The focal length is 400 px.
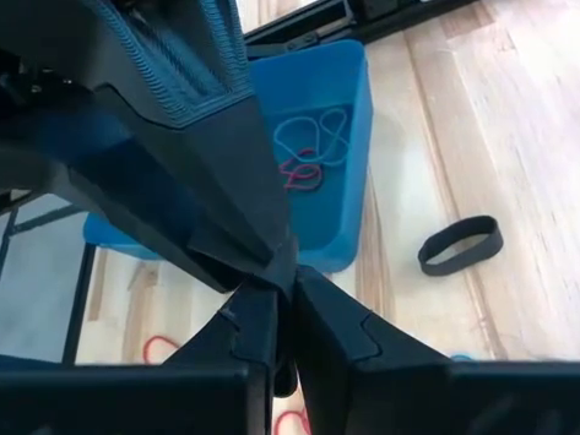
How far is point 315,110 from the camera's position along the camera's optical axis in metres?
0.396

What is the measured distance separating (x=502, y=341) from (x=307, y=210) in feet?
0.562

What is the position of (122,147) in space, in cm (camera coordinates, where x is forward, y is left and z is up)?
(10.5, 4.6, 1.9)

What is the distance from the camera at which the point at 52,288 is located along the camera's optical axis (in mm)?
1704

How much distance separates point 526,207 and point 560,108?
84 millimetres

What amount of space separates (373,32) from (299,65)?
9.7 centimetres

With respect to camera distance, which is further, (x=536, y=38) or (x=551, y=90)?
(x=536, y=38)

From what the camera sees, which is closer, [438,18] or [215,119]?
[215,119]

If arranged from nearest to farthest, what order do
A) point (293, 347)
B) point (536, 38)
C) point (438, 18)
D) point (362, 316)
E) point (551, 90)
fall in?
point (362, 316), point (293, 347), point (551, 90), point (536, 38), point (438, 18)

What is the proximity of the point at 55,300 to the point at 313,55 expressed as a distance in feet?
5.748

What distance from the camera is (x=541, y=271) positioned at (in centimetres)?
26.7

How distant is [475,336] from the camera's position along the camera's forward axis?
0.869ft

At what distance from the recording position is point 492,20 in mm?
365

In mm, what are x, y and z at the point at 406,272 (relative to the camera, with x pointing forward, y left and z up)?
(299, -84, -40)

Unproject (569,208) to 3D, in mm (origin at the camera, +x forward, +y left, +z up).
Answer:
(276, -181, 6)

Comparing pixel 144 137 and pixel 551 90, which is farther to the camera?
pixel 551 90

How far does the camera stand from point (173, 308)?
0.366m

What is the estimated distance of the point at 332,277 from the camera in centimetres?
31.9

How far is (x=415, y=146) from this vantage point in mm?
340

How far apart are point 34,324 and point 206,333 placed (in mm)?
1978

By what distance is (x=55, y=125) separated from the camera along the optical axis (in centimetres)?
10.1

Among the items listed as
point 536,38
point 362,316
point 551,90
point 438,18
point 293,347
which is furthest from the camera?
point 438,18

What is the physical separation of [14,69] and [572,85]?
0.357 metres
